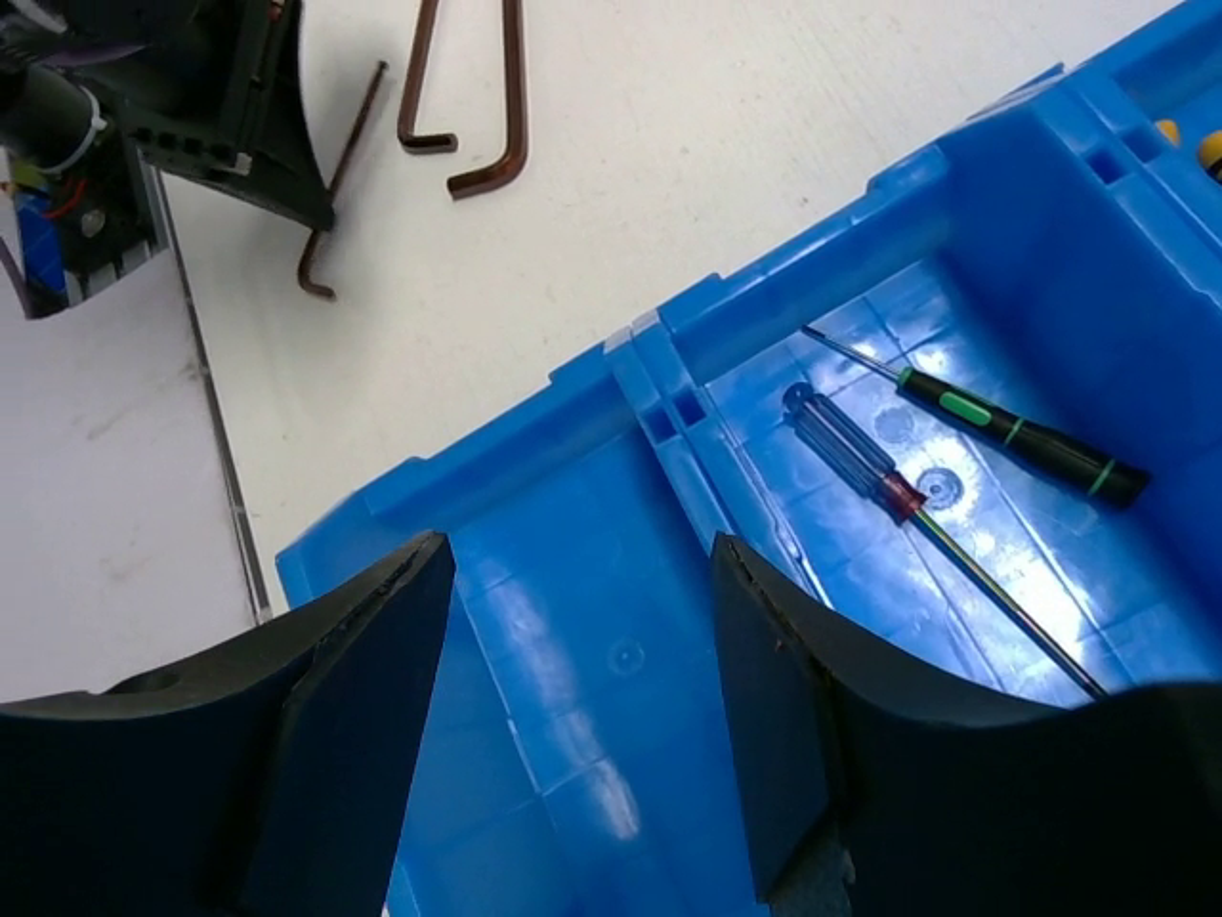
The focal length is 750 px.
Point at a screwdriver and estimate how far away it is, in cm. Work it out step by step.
Location: (1054, 453)
Endpoints: (804, 333), (1138, 494)
Size in pixels = sqrt((1138 - 804)^2 + (494 - 333)^2) = 371 px
Physical size: about 14.5 cm
Depth = focal length * physical size / size in pixels = 750 * 14.5 / 371 = 29.3 cm
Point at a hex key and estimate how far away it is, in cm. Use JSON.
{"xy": [493, 176], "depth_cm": 41.0}
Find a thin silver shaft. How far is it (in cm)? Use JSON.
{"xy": [1028, 625], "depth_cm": 28.8}
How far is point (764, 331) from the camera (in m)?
0.336
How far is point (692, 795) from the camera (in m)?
0.314
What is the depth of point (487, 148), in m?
0.422
